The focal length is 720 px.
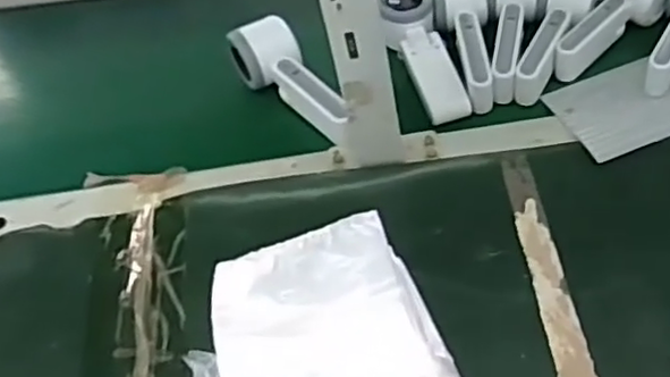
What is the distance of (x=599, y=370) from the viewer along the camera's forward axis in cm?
50.1

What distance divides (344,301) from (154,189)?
239mm

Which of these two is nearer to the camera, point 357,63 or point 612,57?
point 357,63

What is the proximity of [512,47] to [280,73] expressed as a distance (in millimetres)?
220

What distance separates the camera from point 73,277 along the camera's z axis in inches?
25.13

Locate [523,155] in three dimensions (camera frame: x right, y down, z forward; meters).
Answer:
(0.169, -0.031, 0.631)

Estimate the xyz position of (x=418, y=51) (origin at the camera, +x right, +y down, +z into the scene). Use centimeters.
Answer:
(8.5, -13.3, 71.2)

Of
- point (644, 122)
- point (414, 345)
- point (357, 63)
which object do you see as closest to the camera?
point (414, 345)

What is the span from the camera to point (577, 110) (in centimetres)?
66.2

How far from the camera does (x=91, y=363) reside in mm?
585

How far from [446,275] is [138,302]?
0.784 feet

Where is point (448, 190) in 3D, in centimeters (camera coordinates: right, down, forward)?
(9.8, 0.1, 61.5)

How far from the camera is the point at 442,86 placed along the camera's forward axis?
68.7 centimetres

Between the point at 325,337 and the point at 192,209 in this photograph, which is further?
the point at 192,209

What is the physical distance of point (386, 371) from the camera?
48.8 centimetres

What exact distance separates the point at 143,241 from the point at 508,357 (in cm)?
31.5

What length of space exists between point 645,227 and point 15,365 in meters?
0.50

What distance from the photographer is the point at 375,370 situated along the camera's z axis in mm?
490

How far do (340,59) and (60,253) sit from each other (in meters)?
0.29

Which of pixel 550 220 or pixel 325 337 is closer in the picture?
pixel 325 337

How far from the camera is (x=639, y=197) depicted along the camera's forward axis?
1.920ft

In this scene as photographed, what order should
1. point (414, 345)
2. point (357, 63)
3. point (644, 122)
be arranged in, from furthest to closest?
point (644, 122) → point (357, 63) → point (414, 345)

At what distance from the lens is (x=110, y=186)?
690 millimetres
